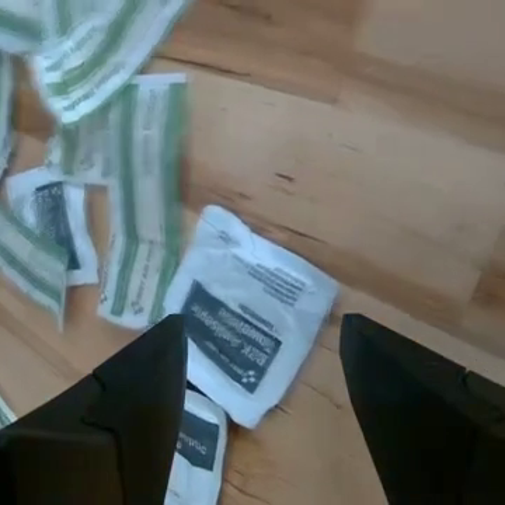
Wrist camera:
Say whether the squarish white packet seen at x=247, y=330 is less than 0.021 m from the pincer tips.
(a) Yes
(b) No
b
